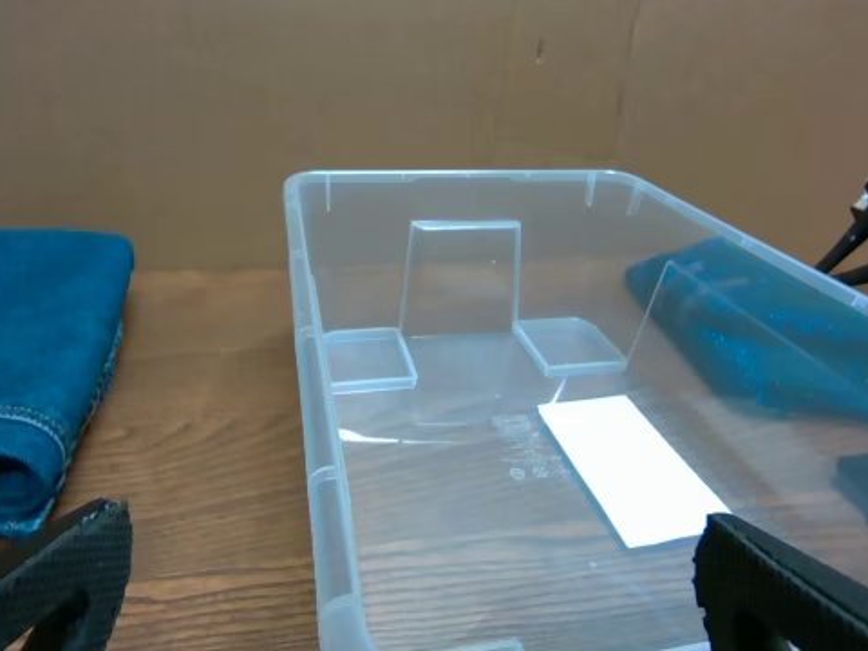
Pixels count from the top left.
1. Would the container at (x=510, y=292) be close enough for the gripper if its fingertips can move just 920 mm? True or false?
True
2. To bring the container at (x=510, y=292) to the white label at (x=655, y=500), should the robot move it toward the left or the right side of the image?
Right
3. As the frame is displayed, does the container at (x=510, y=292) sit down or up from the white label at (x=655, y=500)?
Up
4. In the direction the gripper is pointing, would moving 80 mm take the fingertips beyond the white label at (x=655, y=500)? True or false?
False
